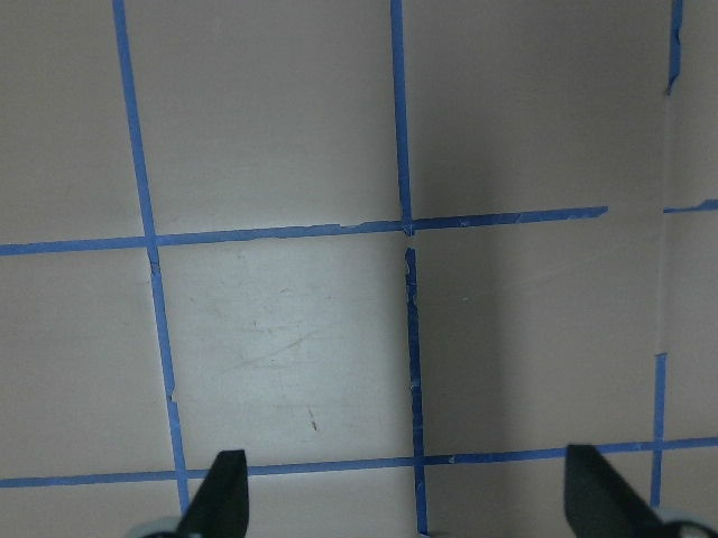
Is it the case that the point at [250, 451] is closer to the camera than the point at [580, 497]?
No.
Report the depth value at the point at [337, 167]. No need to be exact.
I'd say 47 cm.
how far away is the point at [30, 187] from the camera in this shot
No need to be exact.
48 cm or so.
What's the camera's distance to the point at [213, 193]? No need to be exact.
Around 48 cm.
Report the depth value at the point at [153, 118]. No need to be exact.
About 46 cm.
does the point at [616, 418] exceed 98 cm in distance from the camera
No.
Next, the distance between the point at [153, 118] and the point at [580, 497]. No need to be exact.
It comes to 45 cm.
